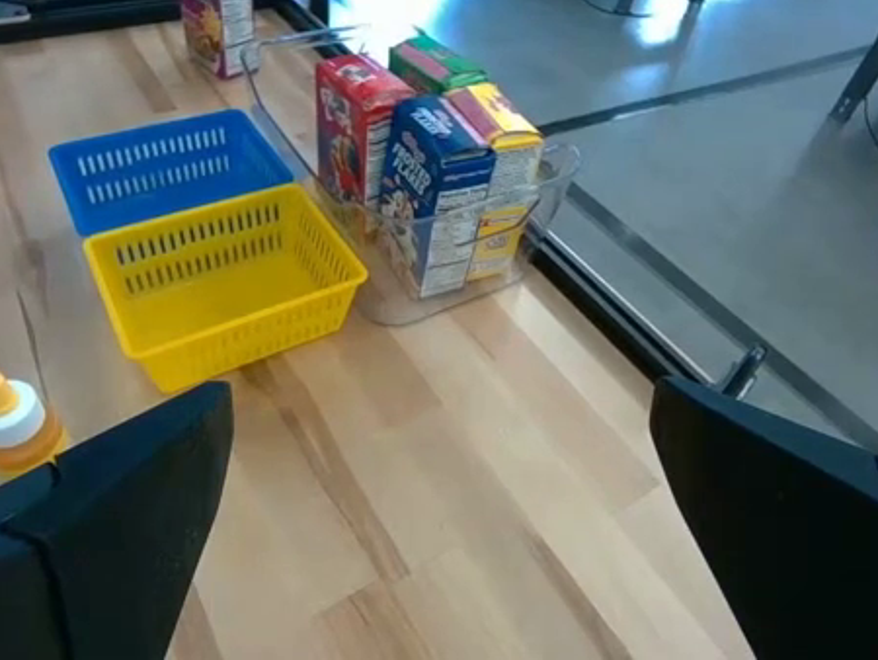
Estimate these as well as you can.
If I flick the yellow tray at [231, 278] sideways toward whichever left-or-right border of the image is farthest, does it go right or left? right
Which way, right or left, would I slide the gripper in a photo edit to move it away from the yellow-capped bottle at [18, 428]? right
